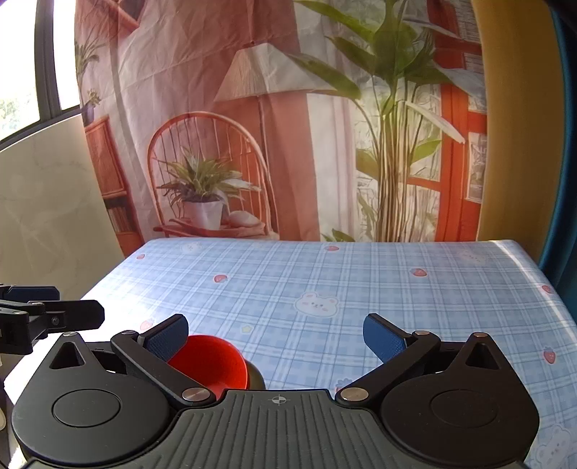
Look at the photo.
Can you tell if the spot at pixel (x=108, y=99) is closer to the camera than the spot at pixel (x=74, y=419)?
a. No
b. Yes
a
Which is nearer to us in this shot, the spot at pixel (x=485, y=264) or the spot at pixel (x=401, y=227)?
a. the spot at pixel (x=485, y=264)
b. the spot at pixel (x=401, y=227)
a
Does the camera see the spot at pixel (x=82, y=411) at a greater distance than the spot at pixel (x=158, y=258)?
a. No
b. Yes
a
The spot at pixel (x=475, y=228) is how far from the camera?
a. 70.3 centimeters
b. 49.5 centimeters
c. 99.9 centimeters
b
